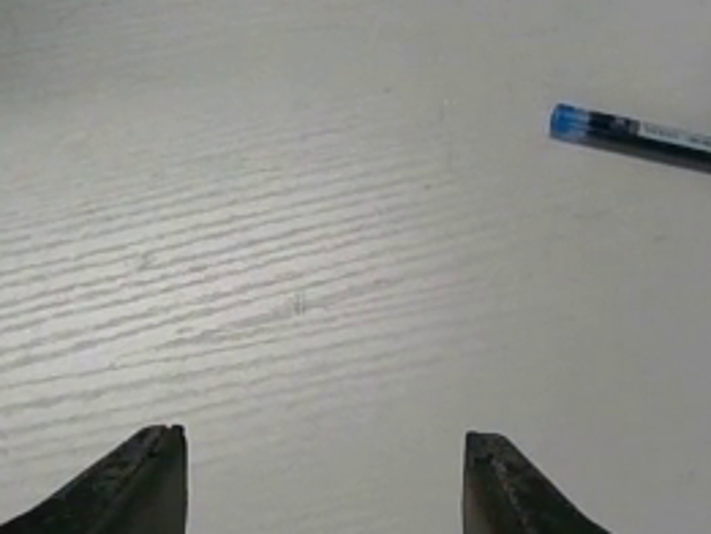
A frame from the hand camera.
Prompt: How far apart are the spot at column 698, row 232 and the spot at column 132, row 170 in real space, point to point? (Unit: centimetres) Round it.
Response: 19

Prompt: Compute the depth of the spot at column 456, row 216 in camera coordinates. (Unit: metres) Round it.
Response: 0.35

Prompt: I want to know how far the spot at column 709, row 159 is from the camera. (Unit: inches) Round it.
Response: 14

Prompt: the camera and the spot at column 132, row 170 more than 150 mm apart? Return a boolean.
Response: true

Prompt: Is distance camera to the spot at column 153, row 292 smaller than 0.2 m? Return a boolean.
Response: false

